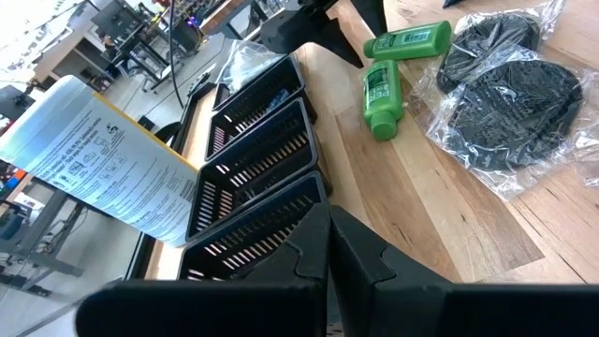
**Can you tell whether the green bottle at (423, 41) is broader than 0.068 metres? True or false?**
false

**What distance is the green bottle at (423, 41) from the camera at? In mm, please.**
about 313 millimetres

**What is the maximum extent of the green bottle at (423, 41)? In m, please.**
about 0.094 metres

